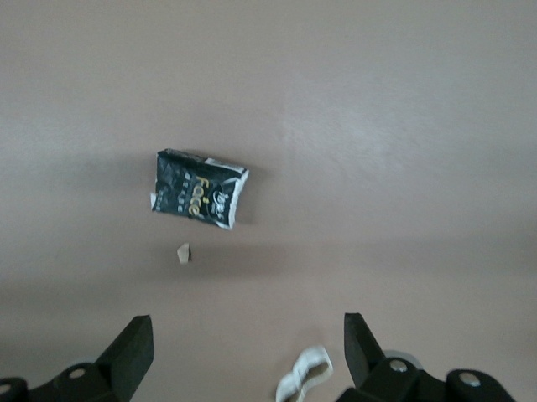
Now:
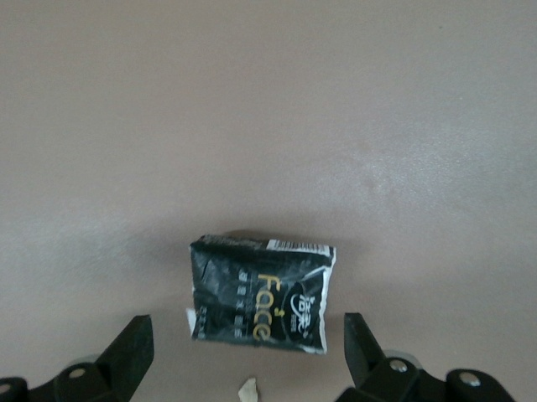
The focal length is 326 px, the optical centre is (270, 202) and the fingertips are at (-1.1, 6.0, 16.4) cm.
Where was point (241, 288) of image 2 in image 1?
[185, 183]
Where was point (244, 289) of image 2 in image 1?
[187, 183]
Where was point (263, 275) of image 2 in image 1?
[199, 177]
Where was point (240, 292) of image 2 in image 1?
[184, 185]
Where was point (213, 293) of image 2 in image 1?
[168, 183]
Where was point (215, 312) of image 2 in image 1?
[168, 195]
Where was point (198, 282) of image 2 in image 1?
[159, 176]
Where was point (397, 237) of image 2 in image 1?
[290, 171]
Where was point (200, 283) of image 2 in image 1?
[160, 176]
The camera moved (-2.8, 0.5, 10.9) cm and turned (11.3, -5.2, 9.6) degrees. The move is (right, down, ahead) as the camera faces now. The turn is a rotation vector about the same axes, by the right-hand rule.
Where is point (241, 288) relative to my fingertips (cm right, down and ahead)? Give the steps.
Same point in image 1: (185, 183)
Lens distortion: small
Corrected for the turn = (185, 183) rotated by (-11.3, 5.2, -9.6) degrees = (219, 259)
Shift in y = 259 - 288 = -29 px
Pixels from centre = 259 - 202 = 57 px
Depth = (focal length · move down - pixels from centre · move ahead) / shift = (326 · 0.5 - 57 · 10.9) / (-29) = (163 - 621.3) / (-29) = -458.3 / (-29) = 15.8 cm
Right of the camera = (x - centre x) · depth / focal length = (241 - 270) · 15.8 / 326 = -1.4 cm
Down from the camera = (y - centre y) · depth / focal length = (288 - 202) · 15.8 / 326 = 4.2 cm
From the fingertips = (right, down, depth) - fingertips = (-1.4, 4.2, 15.8) - (-1.1, 6.0, 16.4) = (-0.3, -1.8, -0.6) cm
Would the fingertips close on that exact spot? no
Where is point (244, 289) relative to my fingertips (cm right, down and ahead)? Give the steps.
Same point in image 1: (187, 183)
Lens distortion: small
Corrected for the turn = (187, 183) rotated by (-11.3, 5.2, -9.6) degrees = (220, 259)
Shift in y = 259 - 289 = -30 px
Pixels from centre = 259 - 202 = 57 px
Depth = (focal length · move down - pixels from centre · move ahead) / shift = (326 · 0.5 - 57 · 10.9) / (-30) = (163 - 621.3) / (-30) = -458.3 / (-30) = 15.3 cm
Right of the camera = (x - centre x) · depth / focal length = (244 - 270) · 15.3 / 326 = -1.2 cm
Down from the camera = (y - centre y) · depth / focal length = (289 - 202) · 15.3 / 326 = 4.1 cm
From the fingertips = (right, down, depth) - fingertips = (-1.2, 4.1, 15.3) - (-1.1, 6.0, 16.4) = (-0.1, -1.9, -1.1) cm
Would the fingertips close on that exact spot? no
